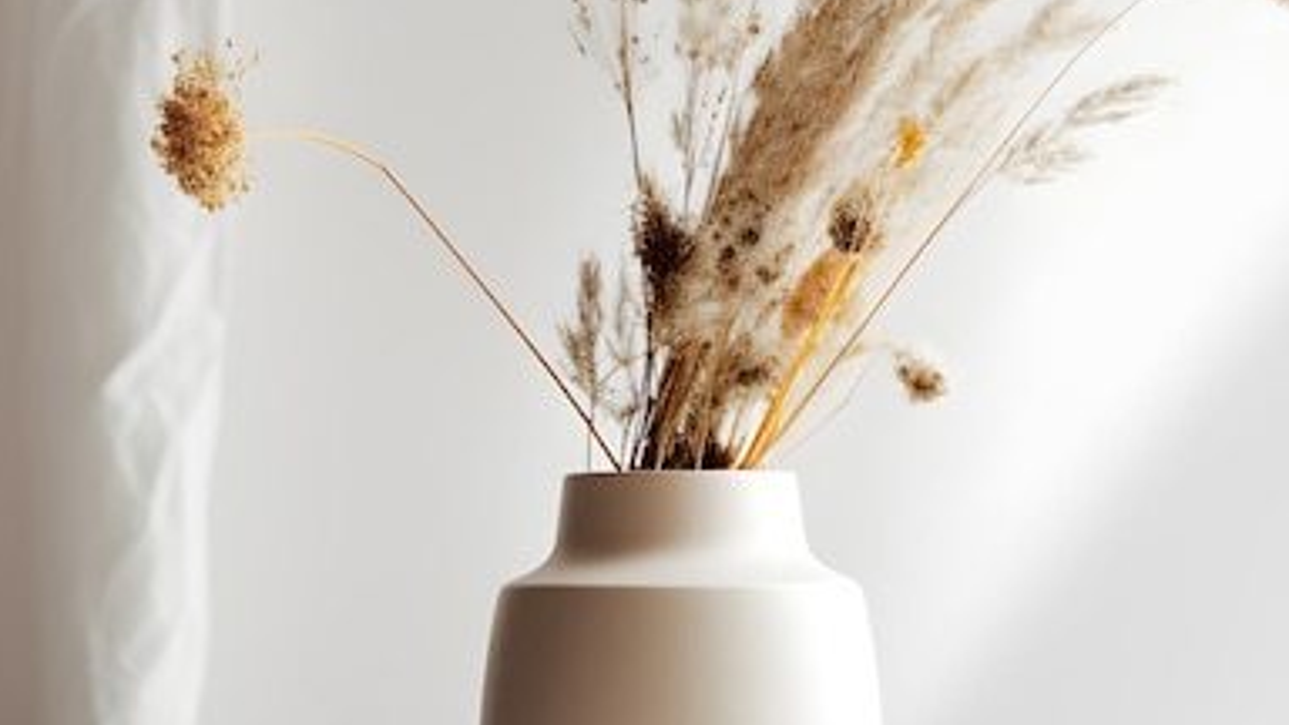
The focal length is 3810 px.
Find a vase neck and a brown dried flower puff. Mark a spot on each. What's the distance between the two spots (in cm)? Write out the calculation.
Vase neck: at (683, 515), depth: about 107.1 cm
Brown dried flower puff: at (206, 129), depth: about 103.6 cm
Gap across the image: about 16.7 cm
Depth gap = 107.1 - 103.6 = 3.5 cm
Straight-line distance = sqrt(gap across the image^2 + depth gap^2) = sqrt(16.7^2 + 3.5^2) = 17.1 cm
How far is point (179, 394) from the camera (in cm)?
123.0
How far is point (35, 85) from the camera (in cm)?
123.7
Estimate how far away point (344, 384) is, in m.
1.308
